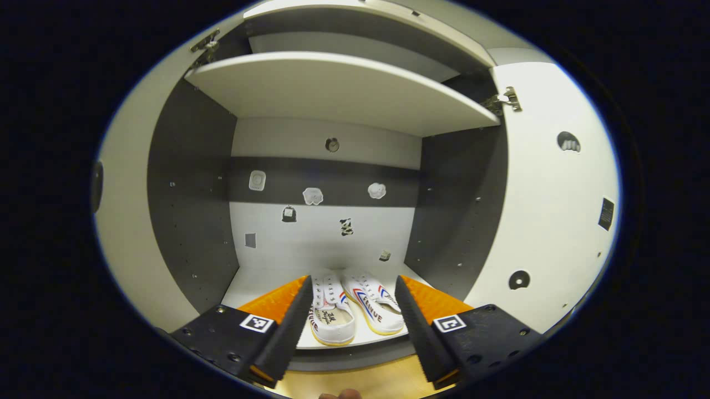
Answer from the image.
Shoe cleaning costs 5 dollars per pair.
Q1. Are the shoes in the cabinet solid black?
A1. No, they're mostly white.

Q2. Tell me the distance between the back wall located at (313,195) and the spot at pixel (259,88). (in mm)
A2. 284

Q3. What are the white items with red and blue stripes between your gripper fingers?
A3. They are a pair of sneakers.

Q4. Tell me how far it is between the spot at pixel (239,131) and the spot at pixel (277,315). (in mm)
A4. 420

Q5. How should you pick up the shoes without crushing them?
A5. Grip them gently by the sides.

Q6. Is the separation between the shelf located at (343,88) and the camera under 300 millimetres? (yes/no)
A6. yes

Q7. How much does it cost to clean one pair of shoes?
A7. 5 dollars

